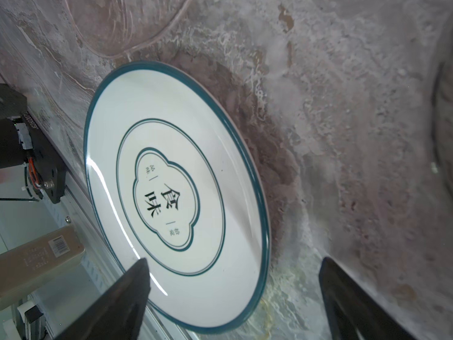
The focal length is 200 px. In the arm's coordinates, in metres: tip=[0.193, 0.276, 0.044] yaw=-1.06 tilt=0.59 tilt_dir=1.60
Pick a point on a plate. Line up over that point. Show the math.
Plate: pixel (175, 186)
Where the gripper would land: (251, 247)
Offset right in the image ≈ -0.065 m
Offset up in the image ≈ 0.018 m
Image right, in the arm's axes = (cos(yaw), sin(yaw)) = (cos(-1.06), sin(-1.06)) = (0.489, -0.872)
Image up, in the arm's axes = (-sin(yaw), cos(yaw)) = (0.872, 0.489)
Move = offset right × image right + offset up × image up = -0.065 × (0.489, -0.872) + 0.018 × (0.872, 0.489) = (-0.016, 0.065) m
Goal = tip + move = (0.193, 0.276) + (-0.016, 0.065) = (0.177, 0.341) m
Distance to move = √((-0.016)² + 0.065²) = 0.067 m
Lined up to begin with (within 0.02 m)? 0.067 ≥ 0.02, so no
